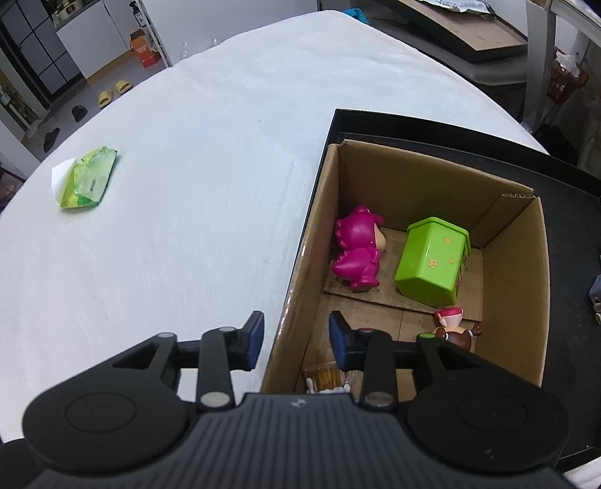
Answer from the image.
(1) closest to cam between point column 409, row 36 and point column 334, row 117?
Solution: Point column 334, row 117.
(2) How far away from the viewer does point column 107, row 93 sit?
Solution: Roughly 129.8 cm from the viewpoint.
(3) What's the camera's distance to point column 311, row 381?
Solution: Close to 17.4 cm.
